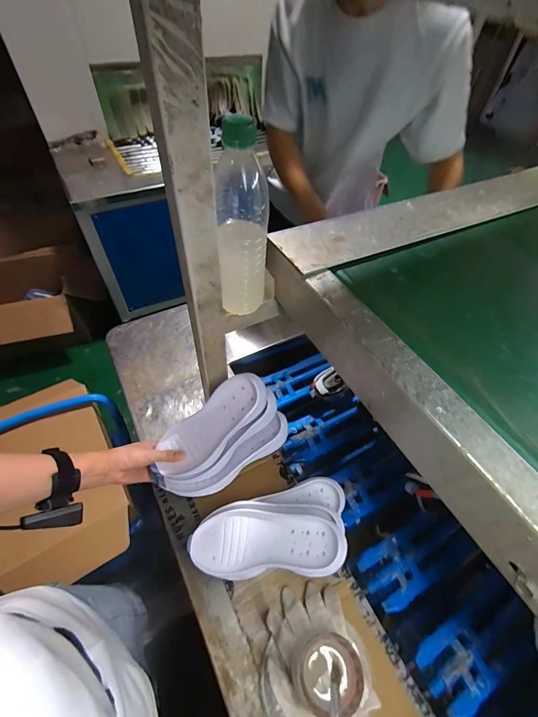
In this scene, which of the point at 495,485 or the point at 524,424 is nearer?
the point at 495,485

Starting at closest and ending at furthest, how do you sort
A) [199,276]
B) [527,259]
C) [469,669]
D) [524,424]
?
[524,424]
[199,276]
[527,259]
[469,669]

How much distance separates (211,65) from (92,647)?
1836 millimetres

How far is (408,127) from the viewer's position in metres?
0.794

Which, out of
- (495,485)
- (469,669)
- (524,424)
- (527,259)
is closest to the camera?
(495,485)

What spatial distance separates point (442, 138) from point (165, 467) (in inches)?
37.99

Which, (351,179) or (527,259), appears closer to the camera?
(527,259)

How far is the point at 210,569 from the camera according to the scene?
0.474 m

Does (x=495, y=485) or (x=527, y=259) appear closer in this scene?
(x=495, y=485)

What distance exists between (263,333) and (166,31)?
0.709 m

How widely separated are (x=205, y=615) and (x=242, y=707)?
11.4cm

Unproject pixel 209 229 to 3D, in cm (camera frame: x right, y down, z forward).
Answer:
(-6.3, -13.7, 35.3)

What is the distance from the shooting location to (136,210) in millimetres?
1329

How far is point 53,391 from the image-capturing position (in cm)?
91.1

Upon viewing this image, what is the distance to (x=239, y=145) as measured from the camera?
12.09 inches

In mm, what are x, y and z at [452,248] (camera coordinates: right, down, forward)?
(250, -151, 451)

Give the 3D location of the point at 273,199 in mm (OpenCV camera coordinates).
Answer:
(18, -580, 1208)

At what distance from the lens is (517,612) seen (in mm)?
554

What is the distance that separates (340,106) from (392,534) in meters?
0.957

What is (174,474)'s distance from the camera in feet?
1.766

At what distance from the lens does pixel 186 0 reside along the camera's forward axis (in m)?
0.215

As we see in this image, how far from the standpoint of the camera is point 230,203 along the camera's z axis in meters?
0.387

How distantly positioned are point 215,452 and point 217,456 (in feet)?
0.035
